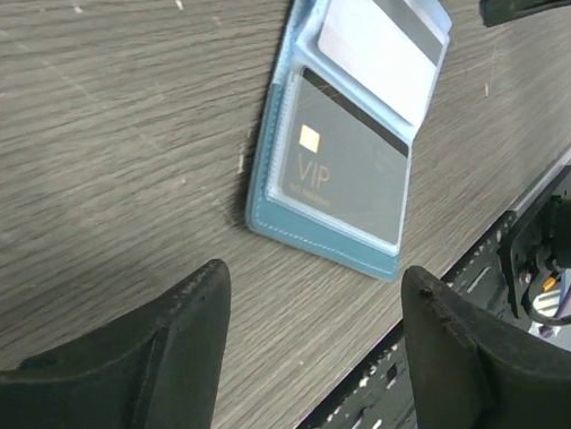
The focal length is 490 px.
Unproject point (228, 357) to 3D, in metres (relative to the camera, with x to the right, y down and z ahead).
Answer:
(-0.021, 0.053, 0.184)

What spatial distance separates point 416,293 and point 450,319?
0.083ft

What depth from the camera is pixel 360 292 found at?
240 mm

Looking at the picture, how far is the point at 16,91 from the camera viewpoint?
0.430 feet

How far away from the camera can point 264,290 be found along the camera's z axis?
0.195 meters

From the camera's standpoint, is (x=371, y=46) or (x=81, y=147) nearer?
(x=81, y=147)

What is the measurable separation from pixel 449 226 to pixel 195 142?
0.194m

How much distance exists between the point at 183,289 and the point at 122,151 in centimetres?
5.5

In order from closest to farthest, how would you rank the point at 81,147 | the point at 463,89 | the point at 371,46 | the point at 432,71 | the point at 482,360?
1. the point at 482,360
2. the point at 81,147
3. the point at 371,46
4. the point at 432,71
5. the point at 463,89

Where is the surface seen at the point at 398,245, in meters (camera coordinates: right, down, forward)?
(0.057, 0.015, 0.243)

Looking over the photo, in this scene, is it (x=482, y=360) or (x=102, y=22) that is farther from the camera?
(x=102, y=22)

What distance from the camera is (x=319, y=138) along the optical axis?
7.83 inches

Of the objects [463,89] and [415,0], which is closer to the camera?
[415,0]

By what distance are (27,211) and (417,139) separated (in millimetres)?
205

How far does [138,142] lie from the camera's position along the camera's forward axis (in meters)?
0.155

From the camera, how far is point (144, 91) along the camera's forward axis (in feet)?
0.511

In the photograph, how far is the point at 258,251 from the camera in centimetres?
19.2

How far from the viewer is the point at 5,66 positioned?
129 mm

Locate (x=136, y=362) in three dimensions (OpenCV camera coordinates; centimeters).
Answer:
(-2.3, 2.3, 7.8)

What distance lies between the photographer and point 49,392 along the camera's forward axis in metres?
0.053

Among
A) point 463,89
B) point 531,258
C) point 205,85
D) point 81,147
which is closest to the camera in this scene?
point 81,147

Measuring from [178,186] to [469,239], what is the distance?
0.757 feet

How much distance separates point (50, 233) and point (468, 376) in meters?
0.114
